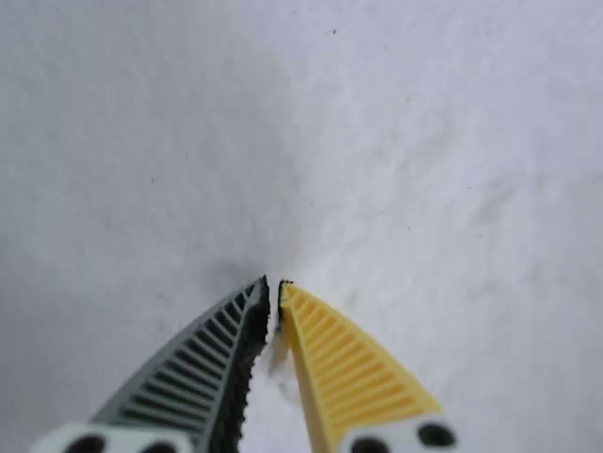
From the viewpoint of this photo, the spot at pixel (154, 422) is 7.9 centimetres away.
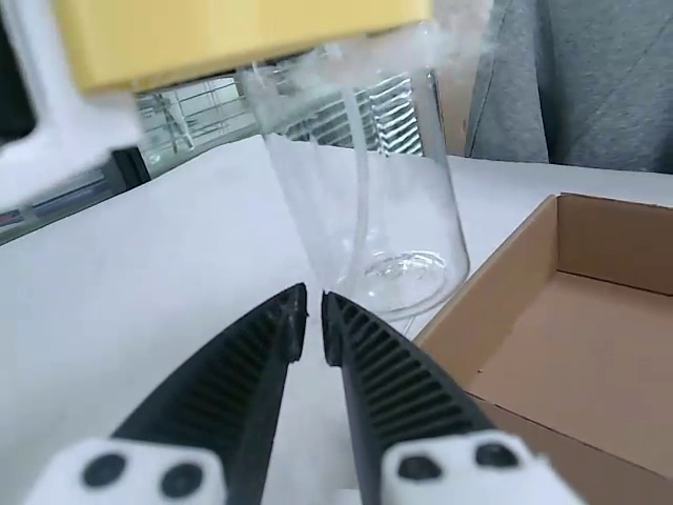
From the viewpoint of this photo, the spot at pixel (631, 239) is 27.5 centimetres away.
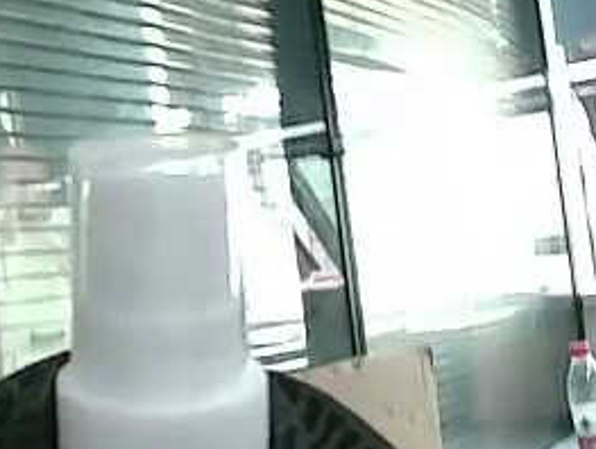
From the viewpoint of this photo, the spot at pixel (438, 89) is 168.6 centimetres away.
